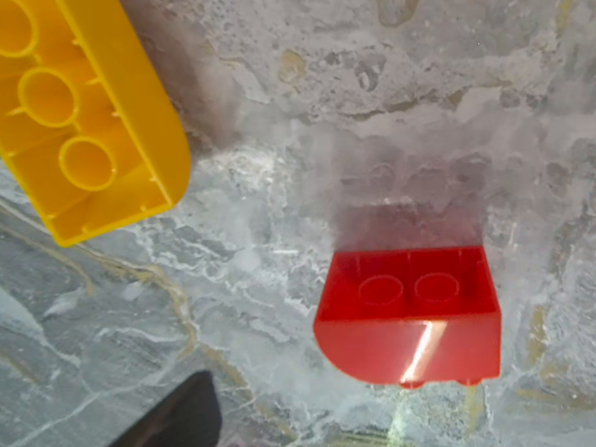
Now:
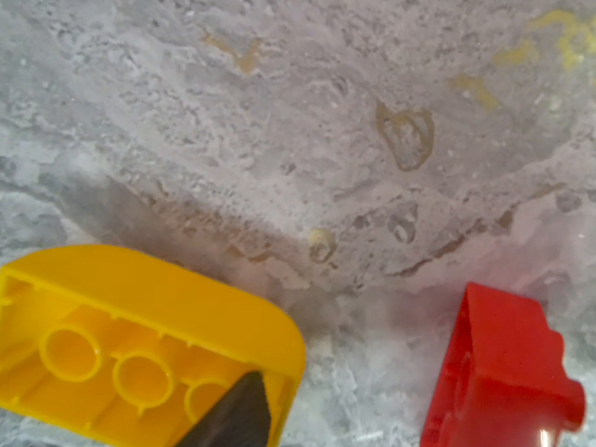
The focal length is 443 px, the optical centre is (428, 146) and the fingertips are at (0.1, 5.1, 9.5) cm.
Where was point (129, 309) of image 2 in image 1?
[88, 42]
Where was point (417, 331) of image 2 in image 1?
[353, 171]
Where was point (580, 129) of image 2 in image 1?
[537, 40]
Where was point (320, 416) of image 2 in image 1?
[247, 222]
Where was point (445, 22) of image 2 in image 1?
out of view
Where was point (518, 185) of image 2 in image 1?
[474, 71]
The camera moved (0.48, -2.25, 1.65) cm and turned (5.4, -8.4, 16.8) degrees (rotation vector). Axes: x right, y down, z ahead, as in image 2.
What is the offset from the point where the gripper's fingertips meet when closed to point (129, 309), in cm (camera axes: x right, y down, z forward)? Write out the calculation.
Match in image 1: (88, 42)
Lens distortion: small, but non-square pixels can throw off triangulation
Depth ≈ 9.2 cm
Right of the camera ≈ -6.2 cm
Down from the camera ≈ 3.2 cm
Offset = (right, down, depth) − fingertips = (-6.2, 3.2, 9.2) − (0.1, 5.1, 9.5) = (-6.3, -1.9, -0.3) cm
Is that point where the fingertips would close? no
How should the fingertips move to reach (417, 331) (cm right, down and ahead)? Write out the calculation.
Match in image 1: (353, 171)
Lens distortion: small, but non-square pixels can throw off triangulation
Depth ≈ 11.7 cm
Right of the camera ≈ -0.3 cm
Down from the camera ≈ 4.6 cm
Offset = (right, down, depth) − fingertips = (-0.3, 4.6, 11.7) − (0.1, 5.1, 9.5) = (-0.4, -0.5, 2.2) cm
Is that point where the fingertips would close? no
